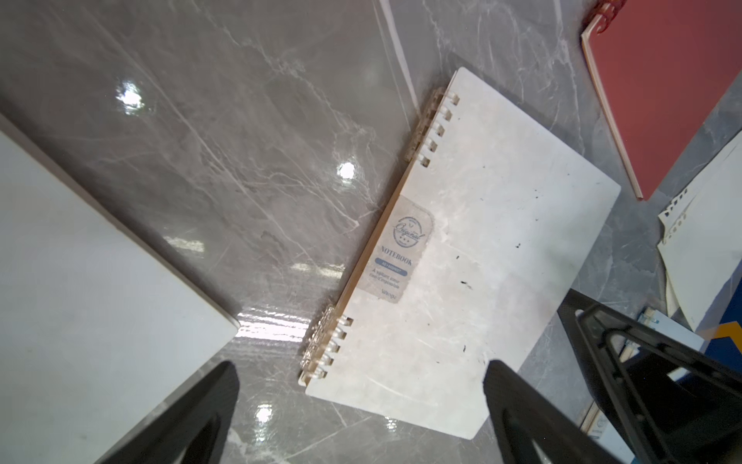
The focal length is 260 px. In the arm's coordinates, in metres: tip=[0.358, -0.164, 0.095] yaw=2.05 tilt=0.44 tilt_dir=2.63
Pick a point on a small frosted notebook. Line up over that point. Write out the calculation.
Small frosted notebook: pixel (488, 229)
Spot straight below the gripper: (318, 285)
Gap right in the image: about 0.114 m
Gap up in the image: about 0.029 m
Image right, in the arm's axes = (cos(yaw), sin(yaw)) = (cos(2.05), sin(2.05)) = (-0.461, 0.887)
Image up, in the arm's axes = (-sin(yaw), cos(yaw)) = (-0.887, -0.461)
Move = gap right * image right + gap up * image up = 0.114 * (-0.461, 0.887) + 0.029 * (-0.887, -0.461) = (-0.078, 0.088) m
Goal = tip + move = (0.358, -0.164) + (-0.078, 0.088) = (0.280, -0.076) m
Distance to move = sqrt((-0.078)^2 + 0.088^2) = 0.118 m
Already lined up (within 0.02 m)? 0.118 >= 0.02, so no
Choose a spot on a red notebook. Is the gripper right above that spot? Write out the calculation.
Red notebook: pixel (663, 49)
Spot straight below the gripper: (318, 285)
Gap right in the image: about 0.305 m
Gap up in the image: about 0.159 m
Image right, in the arm's axes = (cos(yaw), sin(yaw)) = (cos(2.05), sin(2.05)) = (-0.461, 0.887)
Image up, in the arm's axes = (-sin(yaw), cos(yaw)) = (-0.887, -0.461)
Move = gap right * image right + gap up * image up = 0.305 * (-0.461, 0.887) + 0.159 * (-0.887, -0.461) = (-0.282, 0.197) m
Goal = tip + move = (0.358, -0.164) + (-0.282, 0.197) = (0.076, 0.033) m
Distance to move = sqrt((-0.282)^2 + 0.197^2) = 0.344 m
Lined up (within 0.02 m)? 0.344 >= 0.02, so no
